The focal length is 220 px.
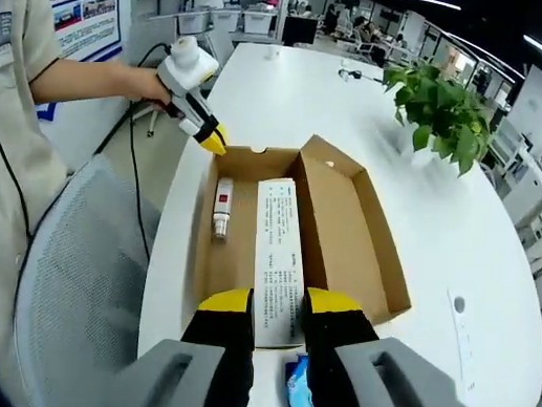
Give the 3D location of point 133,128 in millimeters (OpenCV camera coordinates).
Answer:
(-1309, -688, 1714)

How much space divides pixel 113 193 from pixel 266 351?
32.5cm

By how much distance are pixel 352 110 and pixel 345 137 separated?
21.3 centimetres

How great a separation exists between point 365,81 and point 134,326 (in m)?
1.353

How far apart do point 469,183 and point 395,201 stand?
0.453 metres

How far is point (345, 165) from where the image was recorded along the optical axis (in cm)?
42.5

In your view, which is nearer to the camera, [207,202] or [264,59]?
[207,202]

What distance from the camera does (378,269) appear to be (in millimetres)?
338

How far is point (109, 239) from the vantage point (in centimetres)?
26.7

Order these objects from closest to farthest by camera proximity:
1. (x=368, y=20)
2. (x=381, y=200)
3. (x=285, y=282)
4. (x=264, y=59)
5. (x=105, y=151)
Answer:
1. (x=285, y=282)
2. (x=381, y=200)
3. (x=264, y=59)
4. (x=105, y=151)
5. (x=368, y=20)

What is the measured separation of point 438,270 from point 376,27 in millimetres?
6277

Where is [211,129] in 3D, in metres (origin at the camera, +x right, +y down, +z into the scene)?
(-0.098, -0.119, 0.337)

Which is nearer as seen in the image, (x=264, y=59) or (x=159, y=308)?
(x=159, y=308)

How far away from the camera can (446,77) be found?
15.00 inches

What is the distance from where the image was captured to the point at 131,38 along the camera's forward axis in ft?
4.273

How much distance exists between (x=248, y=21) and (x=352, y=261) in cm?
225.5

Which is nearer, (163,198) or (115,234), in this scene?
(115,234)

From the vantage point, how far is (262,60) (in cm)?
98.6

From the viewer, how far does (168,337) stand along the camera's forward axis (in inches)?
9.90

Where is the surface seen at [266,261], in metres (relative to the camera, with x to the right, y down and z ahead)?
(-0.003, 0.033, 0.123)

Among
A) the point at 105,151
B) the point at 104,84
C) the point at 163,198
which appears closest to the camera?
the point at 104,84

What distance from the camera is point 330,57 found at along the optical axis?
1.236 m

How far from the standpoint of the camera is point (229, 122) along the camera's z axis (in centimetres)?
57.6
